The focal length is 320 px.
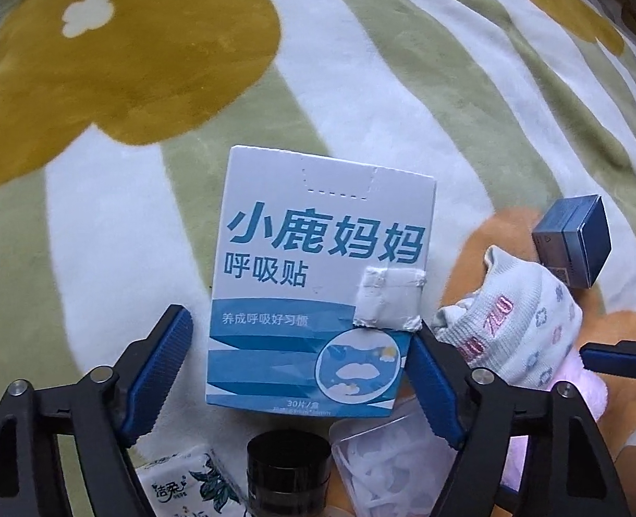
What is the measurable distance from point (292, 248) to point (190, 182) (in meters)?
0.064

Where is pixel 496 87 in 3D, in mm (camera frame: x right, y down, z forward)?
(124, -111, 168)

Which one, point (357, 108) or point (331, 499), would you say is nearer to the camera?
point (331, 499)

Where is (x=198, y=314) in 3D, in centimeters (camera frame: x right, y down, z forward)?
(-4.5, 2.2, 11.5)

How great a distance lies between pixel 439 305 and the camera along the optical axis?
0.131 metres

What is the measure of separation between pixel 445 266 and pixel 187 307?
0.110 m

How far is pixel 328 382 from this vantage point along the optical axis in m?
0.093

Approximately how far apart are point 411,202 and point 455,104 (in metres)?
0.109

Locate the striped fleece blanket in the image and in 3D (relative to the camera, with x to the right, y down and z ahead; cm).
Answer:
[398, 65], at (4.8, -10.9, 15.5)

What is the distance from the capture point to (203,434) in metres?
0.109

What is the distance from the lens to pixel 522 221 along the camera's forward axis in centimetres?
14.7

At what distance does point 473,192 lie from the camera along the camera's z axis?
145 mm

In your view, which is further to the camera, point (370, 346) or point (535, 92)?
point (535, 92)

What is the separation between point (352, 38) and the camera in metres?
0.153

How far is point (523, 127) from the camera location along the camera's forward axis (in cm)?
16.5

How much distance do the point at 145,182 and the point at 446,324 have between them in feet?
0.462

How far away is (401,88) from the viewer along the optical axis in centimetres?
15.2

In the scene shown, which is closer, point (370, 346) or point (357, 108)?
point (370, 346)
